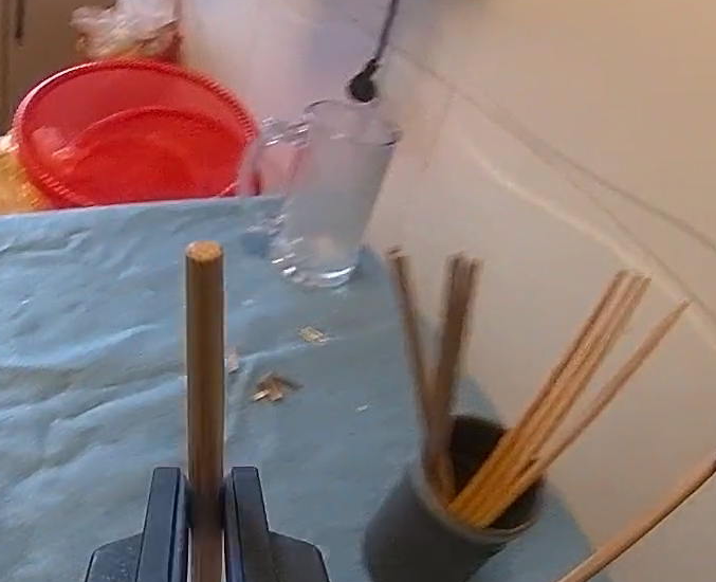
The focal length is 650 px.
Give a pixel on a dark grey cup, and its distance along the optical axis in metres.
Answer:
(451,534), 0.324 metres

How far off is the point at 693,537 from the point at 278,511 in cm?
38.4

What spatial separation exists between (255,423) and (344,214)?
0.202 meters

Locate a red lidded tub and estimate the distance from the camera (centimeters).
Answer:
(133,133), 95.9 centimeters

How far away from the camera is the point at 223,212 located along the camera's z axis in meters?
0.637

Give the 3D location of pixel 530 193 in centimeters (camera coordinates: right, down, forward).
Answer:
(17.5, -9.6, 63.0)

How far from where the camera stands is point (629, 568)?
56.1 centimetres

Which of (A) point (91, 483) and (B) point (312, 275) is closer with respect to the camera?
(A) point (91, 483)

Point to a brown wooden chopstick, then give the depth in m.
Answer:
(205, 376), 0.101 m

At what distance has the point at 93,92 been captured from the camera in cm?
90.4

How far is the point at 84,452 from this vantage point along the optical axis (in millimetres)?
378

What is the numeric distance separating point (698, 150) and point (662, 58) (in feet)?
0.266

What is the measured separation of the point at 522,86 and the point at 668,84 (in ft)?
0.542

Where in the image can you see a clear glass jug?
(332, 196)

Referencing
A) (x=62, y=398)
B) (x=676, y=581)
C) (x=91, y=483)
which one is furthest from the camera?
(x=676, y=581)

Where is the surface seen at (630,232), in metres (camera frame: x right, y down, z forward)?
(0.246, -0.053, 0.543)

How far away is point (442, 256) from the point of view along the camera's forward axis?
749 mm

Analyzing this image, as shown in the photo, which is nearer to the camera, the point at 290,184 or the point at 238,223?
the point at 290,184

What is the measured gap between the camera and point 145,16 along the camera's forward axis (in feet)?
3.715

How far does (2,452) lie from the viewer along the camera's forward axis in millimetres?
354

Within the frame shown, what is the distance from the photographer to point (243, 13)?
1.025 meters
